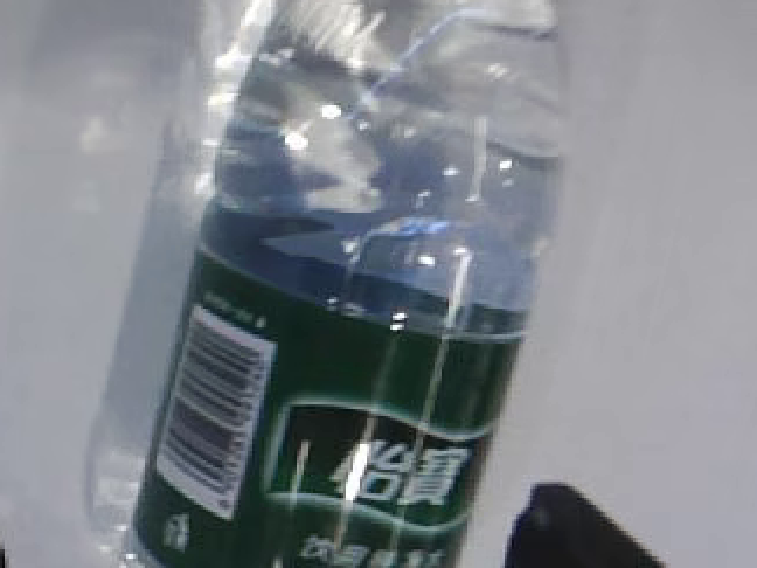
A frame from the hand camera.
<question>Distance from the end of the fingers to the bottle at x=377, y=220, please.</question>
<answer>0.072 meters</answer>
